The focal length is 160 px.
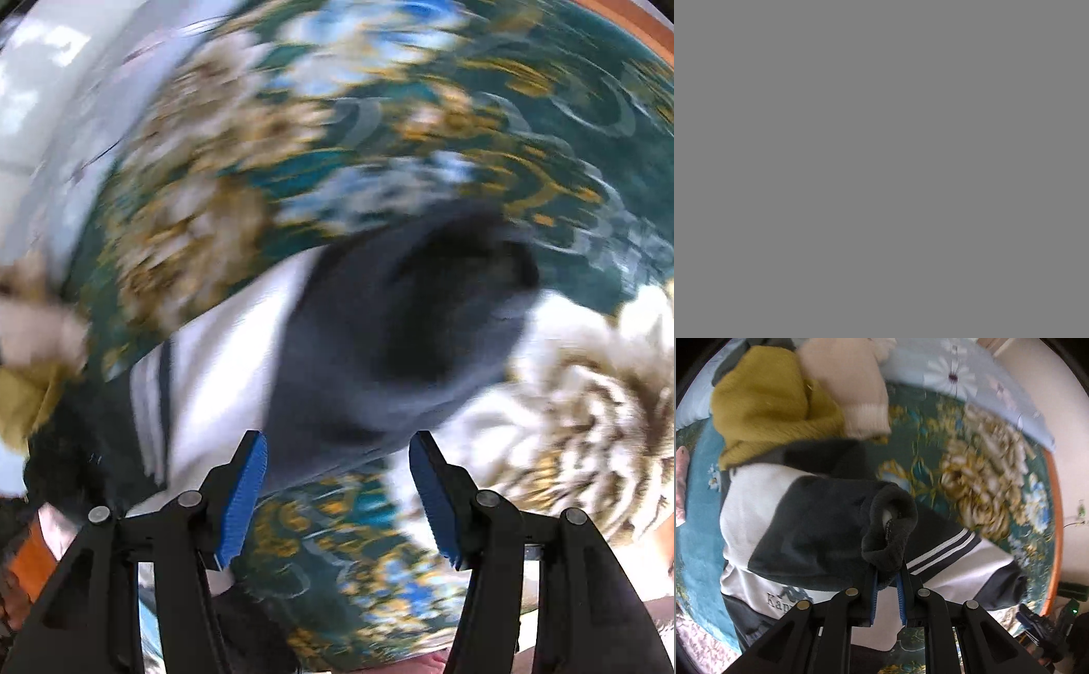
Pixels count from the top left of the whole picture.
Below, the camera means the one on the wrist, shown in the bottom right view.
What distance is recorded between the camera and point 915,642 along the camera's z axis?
0.742 ft

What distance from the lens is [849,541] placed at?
0.159 meters

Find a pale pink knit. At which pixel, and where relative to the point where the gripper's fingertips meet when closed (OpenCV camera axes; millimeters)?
[852, 382], offset (-58, -274, 74)

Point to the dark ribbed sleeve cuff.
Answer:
(893, 524)

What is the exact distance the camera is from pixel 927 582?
23.7 centimetres

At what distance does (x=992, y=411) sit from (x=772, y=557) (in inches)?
23.42

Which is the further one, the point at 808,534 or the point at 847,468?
the point at 847,468

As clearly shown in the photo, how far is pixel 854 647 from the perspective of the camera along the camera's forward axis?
0.189 metres

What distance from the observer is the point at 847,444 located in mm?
205

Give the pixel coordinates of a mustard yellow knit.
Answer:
(761,402)

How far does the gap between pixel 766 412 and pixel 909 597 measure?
25.8cm

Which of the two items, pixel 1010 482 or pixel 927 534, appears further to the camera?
pixel 1010 482

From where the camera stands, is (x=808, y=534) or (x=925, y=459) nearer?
(x=808, y=534)

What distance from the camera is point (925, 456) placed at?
0.305 meters

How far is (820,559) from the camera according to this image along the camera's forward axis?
15.3cm

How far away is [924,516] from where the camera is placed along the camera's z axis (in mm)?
259

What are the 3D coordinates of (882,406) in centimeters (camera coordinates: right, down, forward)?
(-0.3, -20.5, 24.7)

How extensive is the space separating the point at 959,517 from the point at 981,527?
6.7 cm

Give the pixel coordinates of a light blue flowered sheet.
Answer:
(960, 371)

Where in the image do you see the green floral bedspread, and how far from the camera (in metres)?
[924, 446], 0.307 metres

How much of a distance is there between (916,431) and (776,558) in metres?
0.346

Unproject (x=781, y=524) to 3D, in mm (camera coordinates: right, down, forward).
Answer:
(-128, 11, 167)
